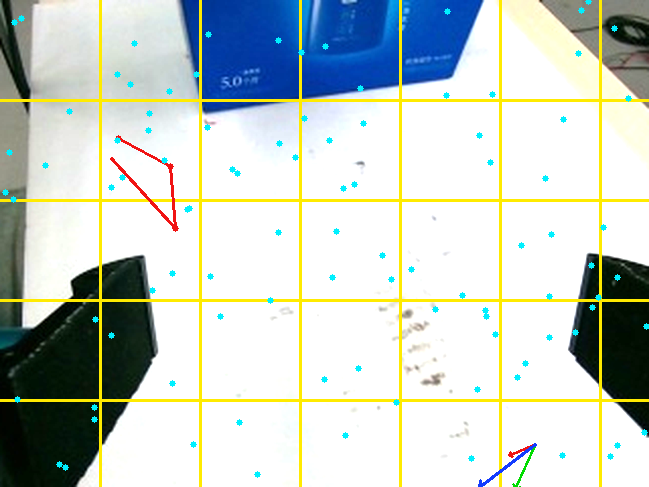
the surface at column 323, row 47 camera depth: 36 cm
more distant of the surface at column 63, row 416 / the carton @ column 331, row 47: the carton @ column 331, row 47
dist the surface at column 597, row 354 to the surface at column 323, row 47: 33 cm
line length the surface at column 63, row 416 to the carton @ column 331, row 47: 35 cm
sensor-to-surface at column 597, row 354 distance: 9 cm
